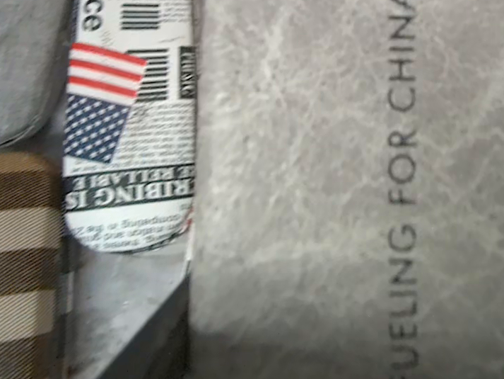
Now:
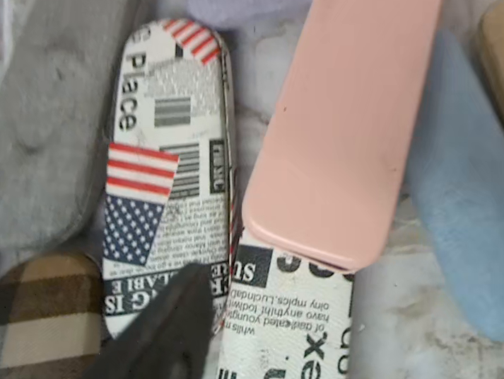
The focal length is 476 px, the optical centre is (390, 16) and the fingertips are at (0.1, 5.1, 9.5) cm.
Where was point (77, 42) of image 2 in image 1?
out of view
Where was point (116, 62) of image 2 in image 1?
out of view
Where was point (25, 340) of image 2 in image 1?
out of view
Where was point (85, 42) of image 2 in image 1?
out of view
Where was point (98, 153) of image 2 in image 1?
[58, 54]
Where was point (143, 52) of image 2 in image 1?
out of view
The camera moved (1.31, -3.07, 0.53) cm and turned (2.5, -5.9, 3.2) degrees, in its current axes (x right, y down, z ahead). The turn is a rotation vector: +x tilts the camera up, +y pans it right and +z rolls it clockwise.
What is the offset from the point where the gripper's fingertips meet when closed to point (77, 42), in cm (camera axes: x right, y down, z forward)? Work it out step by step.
Match in image 1: out of view, so can't triangulate
Depth ~ 27.3 cm
Right of the camera = (x - centre x) * depth / focal length = (77 - 390) * 27.3 / 476 = -18.0 cm
Down from the camera = (y - centre y) * depth / focal length = (42 - 16) * 27.3 / 476 = 1.5 cm
From the fingertips = (right, down, depth) - fingertips = (-18.0, 1.5, 27.3) - (0.1, 5.1, 9.5) = (-18.1, -3.6, 17.8) cm
Is that point where the fingertips would close? no
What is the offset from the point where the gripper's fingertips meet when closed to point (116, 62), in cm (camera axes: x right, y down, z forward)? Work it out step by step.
Match in image 1: out of view, so can't triangulate
Depth ~ 27.6 cm
Right of the camera ~ -15.9 cm
Down from the camera ~ 2.5 cm
From the fingertips = (right, down, depth) - fingertips = (-15.9, 2.5, 27.6) - (0.1, 5.1, 9.5) = (-16.0, -2.6, 18.1) cm
Is that point where the fingertips would close? no
